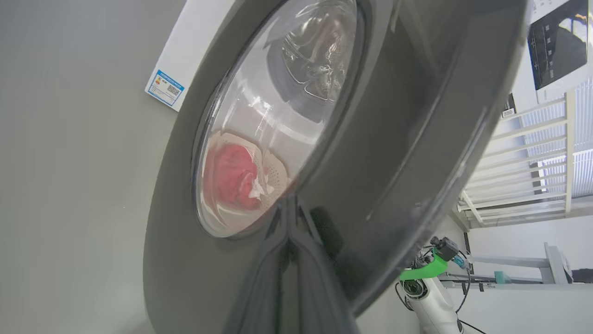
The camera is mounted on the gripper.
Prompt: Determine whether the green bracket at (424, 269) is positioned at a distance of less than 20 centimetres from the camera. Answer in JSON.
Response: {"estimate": false}

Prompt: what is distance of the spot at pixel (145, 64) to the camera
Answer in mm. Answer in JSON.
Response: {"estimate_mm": 576}

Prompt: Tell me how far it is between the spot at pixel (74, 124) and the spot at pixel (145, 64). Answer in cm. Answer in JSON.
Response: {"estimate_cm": 22.4}

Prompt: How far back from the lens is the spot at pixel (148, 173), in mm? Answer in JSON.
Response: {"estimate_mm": 544}

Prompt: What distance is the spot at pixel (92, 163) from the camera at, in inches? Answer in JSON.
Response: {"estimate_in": 18.5}

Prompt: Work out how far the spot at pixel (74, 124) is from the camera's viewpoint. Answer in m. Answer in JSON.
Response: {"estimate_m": 0.456}

